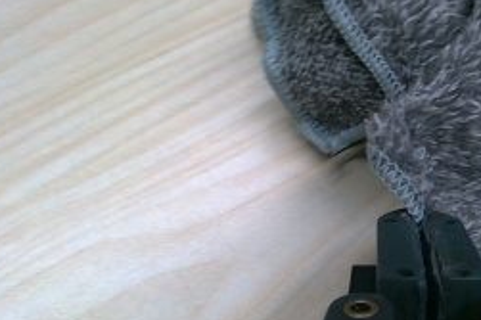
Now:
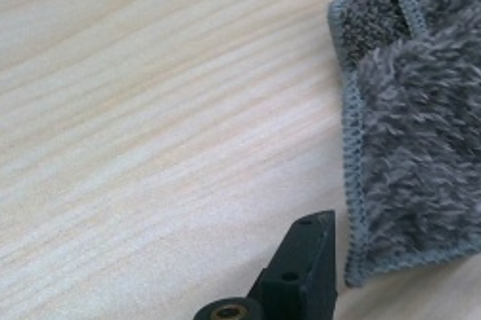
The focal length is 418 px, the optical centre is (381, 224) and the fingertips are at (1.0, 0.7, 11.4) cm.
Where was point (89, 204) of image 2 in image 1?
[7, 219]
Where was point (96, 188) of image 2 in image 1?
[14, 203]
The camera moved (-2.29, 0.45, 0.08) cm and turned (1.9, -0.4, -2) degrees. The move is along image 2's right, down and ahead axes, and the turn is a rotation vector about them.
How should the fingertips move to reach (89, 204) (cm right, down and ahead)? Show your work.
Match in image 1: (7, 219)
Lens distortion: small
Corrected for the turn = (7, 219) rotated by (-1.9, 0.4, 2) degrees = (13, 220)
Shift in x = 13 − 89 = -76 px
Pixels from centre = 13 − 381 = -368 px
Depth = (focal length × move right − pixels from centre × move ahead) / shift = (418 × (-2.29) − (-368) × 0.08) / (-76) = (-957.22 − (-29.44)) / (-76) = -927.78 / (-76) = 12.2 cm
Right of the camera = (x − centre x) × depth / focal length = (89 − 381) × 12.2 / 418 = -8.5 cm
Down from the camera = (y − centre y) × depth / focal length = (204 − 224) × 12.2 / 418 = -0.6 cm
From the fingertips = (right, down, depth) − fingertips = (-8.5, -0.6, 12.2) − (1.0, 0.7, 11.4) = (-9.5, -1.3, 0.8) cm
Would the fingertips close on that exact spot? no
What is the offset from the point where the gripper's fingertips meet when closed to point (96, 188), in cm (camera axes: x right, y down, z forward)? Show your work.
Match in image 1: (14, 203)
Lens distortion: small
Corrected for the turn = (14, 203) rotated by (-1.9, 0.4, 2) degrees = (20, 204)
Shift in x = 20 − 96 = -76 px
Pixels from centre = 20 − 381 = -361 px
Depth = (focal length × move right − pixels from centre × move ahead) / shift = (418 × (-2.29) − (-361) × 0.08) / (-76) = (-957.22 − (-28.88)) / (-76) = -928.34 / (-76) = 12.2 cm
Right of the camera = (x − centre x) × depth / focal length = (96 − 381) × 12.2 / 418 = -8.3 cm
Down from the camera = (y − centre y) × depth / focal length = (188 − 224) × 12.2 / 418 = -1.1 cm
From the fingertips = (right, down, depth) − fingertips = (-8.3, -1.1, 12.2) − (1.0, 0.7, 11.4) = (-9.3, -1.8, 0.8) cm
Would the fingertips close on that exact spot? no
